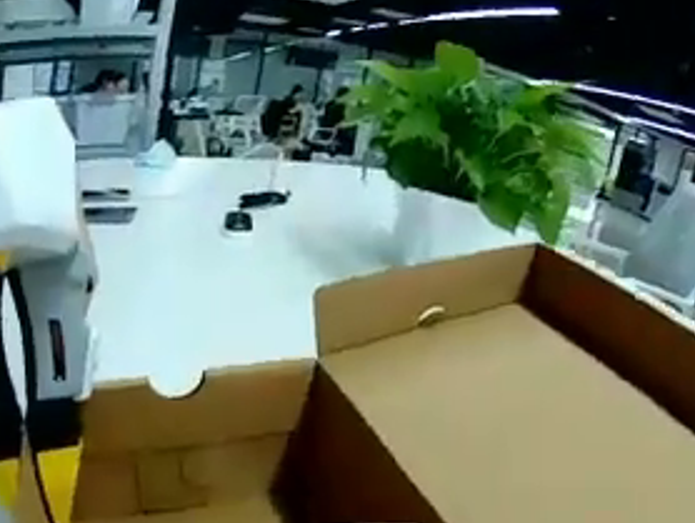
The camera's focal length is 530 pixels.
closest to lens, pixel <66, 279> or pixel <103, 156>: pixel <66, 279>
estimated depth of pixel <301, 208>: 42.3 inches
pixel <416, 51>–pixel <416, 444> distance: 230.8 inches
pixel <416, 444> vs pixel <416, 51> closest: pixel <416, 444>
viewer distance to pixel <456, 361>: 10.7 inches
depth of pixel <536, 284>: 12.6 inches
